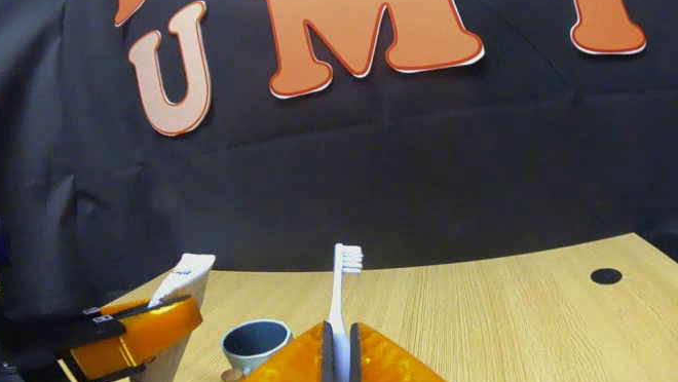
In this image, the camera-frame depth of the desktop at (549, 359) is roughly 24.7 centimetres.
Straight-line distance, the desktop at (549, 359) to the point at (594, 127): 37.0 centimetres.
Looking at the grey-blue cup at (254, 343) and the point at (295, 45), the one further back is the point at (295, 45).
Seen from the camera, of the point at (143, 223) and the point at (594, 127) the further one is the point at (143, 223).
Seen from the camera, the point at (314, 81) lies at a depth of 50.7 centimetres.
